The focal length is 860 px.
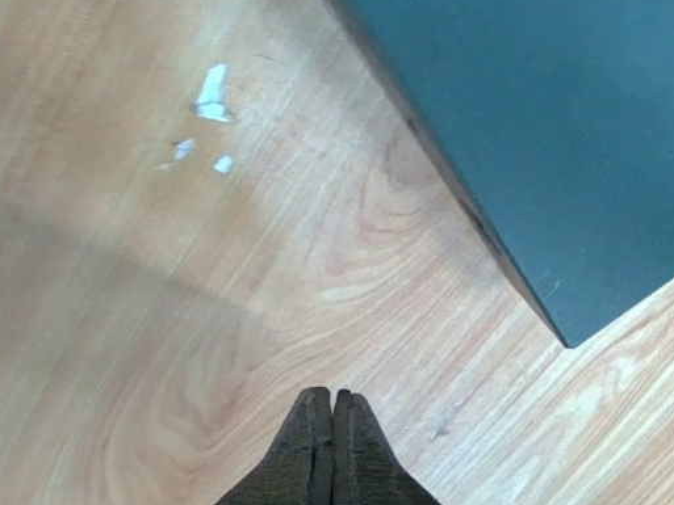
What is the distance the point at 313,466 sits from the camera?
0.106 metres

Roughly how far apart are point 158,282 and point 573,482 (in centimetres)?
13.8

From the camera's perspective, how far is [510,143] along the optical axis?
0.137 m

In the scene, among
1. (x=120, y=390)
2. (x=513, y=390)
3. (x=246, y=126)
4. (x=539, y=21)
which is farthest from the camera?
(x=513, y=390)

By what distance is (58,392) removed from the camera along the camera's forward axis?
164 mm

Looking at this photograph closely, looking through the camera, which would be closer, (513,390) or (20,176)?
(20,176)

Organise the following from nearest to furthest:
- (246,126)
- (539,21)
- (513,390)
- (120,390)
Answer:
1. (539,21)
2. (246,126)
3. (120,390)
4. (513,390)

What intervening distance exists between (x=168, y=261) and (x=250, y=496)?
6.9 centimetres

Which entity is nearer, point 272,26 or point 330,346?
point 272,26

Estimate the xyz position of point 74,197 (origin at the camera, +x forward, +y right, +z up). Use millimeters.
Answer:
(144, -44, 9)

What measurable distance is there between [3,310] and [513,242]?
0.297ft

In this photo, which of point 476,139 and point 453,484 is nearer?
point 476,139

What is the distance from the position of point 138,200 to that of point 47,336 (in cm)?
3.2

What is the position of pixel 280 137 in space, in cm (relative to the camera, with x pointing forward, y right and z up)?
(15.0, -1.0, 2.0)

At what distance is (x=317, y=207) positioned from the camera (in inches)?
6.31

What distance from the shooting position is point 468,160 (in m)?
0.136

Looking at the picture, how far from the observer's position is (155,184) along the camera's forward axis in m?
0.148

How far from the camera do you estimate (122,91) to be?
0.450 ft

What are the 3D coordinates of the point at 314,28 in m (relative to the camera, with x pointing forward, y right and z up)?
(0.142, -0.004, 0.037)

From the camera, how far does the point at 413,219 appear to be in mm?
169

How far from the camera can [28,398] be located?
0.162 m

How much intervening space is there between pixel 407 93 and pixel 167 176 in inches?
1.78

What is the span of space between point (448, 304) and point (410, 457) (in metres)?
0.045
